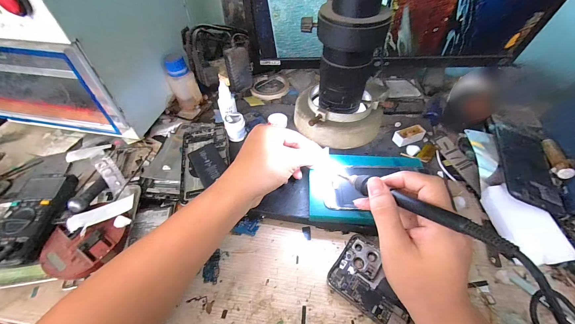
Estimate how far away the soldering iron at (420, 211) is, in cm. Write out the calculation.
Edges: (341, 174), (519, 250)
Real span parallel to the image plane: about 18.2 cm
Span in pixels = sqrt((519 - 341)^2 + (250 - 174)^2) = 194 px
Focal length: about 250 px
Distance = focal length * real span / span in pixels = 250 * 18.2 / 194 = 23.5 cm
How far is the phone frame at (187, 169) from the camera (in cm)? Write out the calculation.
Edges: (190, 131), (187, 202)
Real span parallel to the image plane: about 11.3 cm
Span in pixels = sqrt((190 - 187)^2 + (202 - 131)^2) = 71 px
Distance = focal length * real span / span in pixels = 250 * 11.3 / 71 = 39.8 cm
